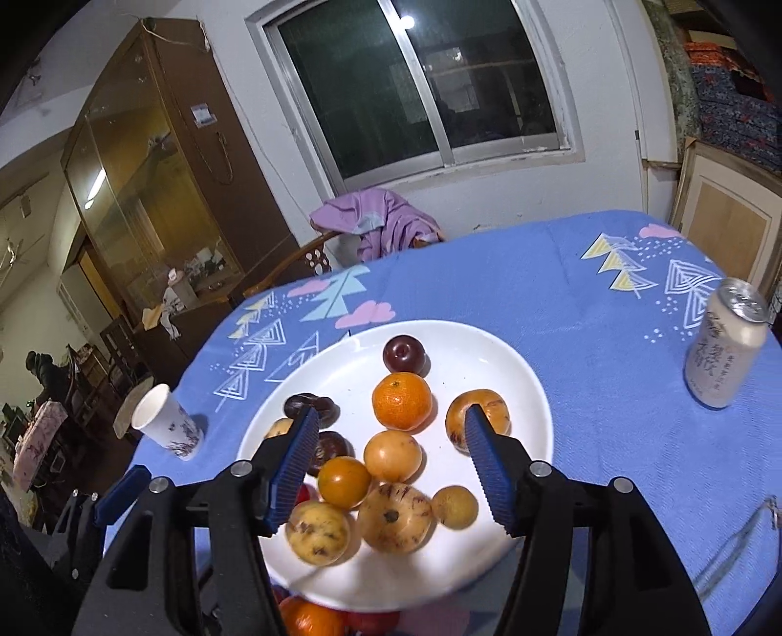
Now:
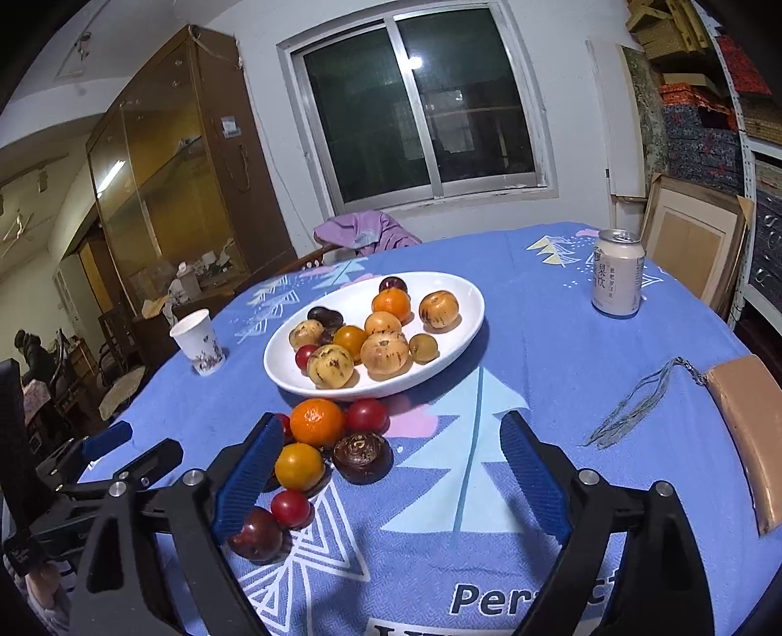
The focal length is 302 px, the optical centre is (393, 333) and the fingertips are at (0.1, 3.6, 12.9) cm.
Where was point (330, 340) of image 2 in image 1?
[315, 475]
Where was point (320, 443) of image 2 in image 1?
out of view
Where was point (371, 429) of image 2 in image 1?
[381, 633]
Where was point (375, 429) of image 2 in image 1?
[386, 632]
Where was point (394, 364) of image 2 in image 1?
[411, 547]
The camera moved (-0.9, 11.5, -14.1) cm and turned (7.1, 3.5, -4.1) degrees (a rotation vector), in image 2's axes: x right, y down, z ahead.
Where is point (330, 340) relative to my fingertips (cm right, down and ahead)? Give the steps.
In image 1: (315, 475)
Lens distortion: large, but it has little effect on this depth
Without the rotation = (315, 475) rotated by (-7.1, -3.5, 4.1) degrees = (276, 520)
Shift in y = 520 - 340 = 180 px
Pixels from centre = 520 - 333 = 187 px
Depth = (focal length * move down - pixels from centre * move ahead) / shift = (302 * 11.5 - 187 * (-14.1)) / 180 = (3473 - (-2636.7)) / 180 = 6109.7 / 180 = 33.9 cm
Right of the camera = (x - centre x) * depth / focal length = (330 - 393) * 33.9 / 302 = -7.1 cm
Down from the camera = (y - centre y) * depth / focal length = (340 - 333) * 33.9 / 302 = 0.8 cm
From the fingertips = (right, down, depth) - fingertips = (-7.1, 0.8, 33.9) - (0.1, 3.6, 12.9) = (-7.2, -2.8, 21.0) cm
Between the fingers? no
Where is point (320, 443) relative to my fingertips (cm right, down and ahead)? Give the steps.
In image 1: out of view, so can't triangulate
Estimated depth ~ 21.3 cm
Right of the camera ~ -5.5 cm
Down from the camera ~ 8.3 cm
From the fingertips = (right, down, depth) - fingertips = (-5.5, 8.3, 21.3) - (0.1, 3.6, 12.9) = (-5.6, 4.7, 8.4) cm
Between the fingers? no
